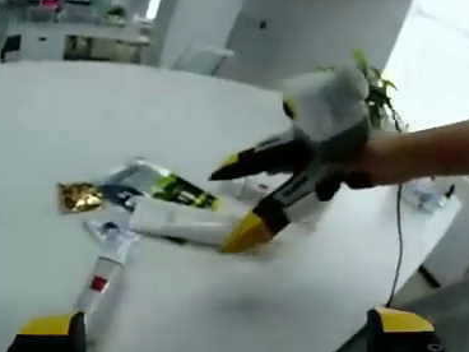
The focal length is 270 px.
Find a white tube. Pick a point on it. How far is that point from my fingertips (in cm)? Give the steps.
Where the fingertips would meet: at (212, 303), depth ≈ 12.4 cm
White tube: at (156, 217), depth ≈ 32.2 cm
Forward = object depth − fingertip depth = 32.2 − 12.4 = 19.8 cm
Right of the fingertips ≈ -7.2 cm
Down from the fingertips ≈ -2.8 cm
Distance = √(forward² + right² + down²) = √(19.8² + (-7.2)² + (-2.8)²) = 21.3 cm
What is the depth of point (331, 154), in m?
0.226
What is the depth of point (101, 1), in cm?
395.4
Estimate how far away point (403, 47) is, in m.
1.705
